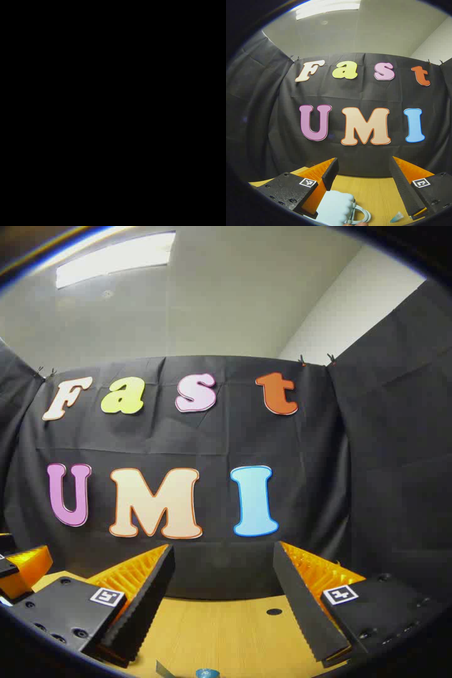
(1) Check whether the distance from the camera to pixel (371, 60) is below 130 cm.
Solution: Yes
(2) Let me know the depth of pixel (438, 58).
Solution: 77.3 cm
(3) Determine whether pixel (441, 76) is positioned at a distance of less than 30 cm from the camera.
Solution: No
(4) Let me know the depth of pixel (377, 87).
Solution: 69.3 cm
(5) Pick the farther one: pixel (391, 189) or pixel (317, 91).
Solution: Pixel (317, 91)
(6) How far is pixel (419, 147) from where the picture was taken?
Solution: 50.3 cm
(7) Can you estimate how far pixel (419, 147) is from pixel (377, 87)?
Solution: 61.0 cm
